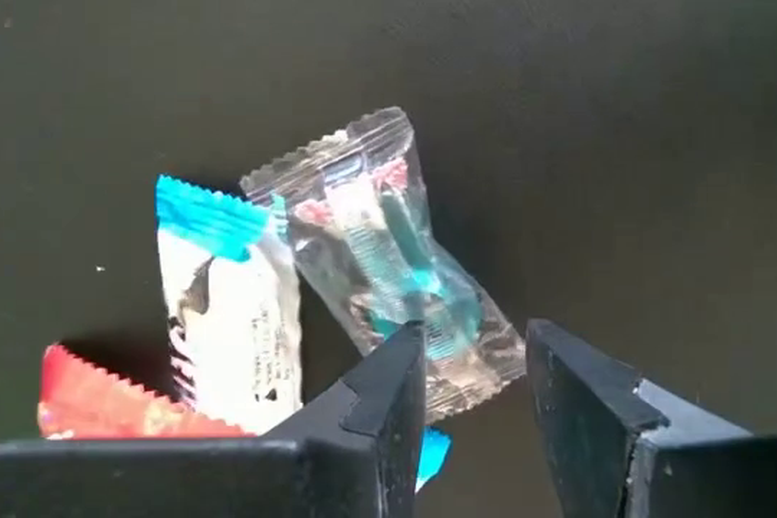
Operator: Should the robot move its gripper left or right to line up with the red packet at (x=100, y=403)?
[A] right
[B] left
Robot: [B] left
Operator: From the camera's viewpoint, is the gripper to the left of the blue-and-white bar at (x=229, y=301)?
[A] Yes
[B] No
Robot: [B] No
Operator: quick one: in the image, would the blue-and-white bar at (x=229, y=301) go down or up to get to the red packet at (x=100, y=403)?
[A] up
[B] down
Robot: [B] down
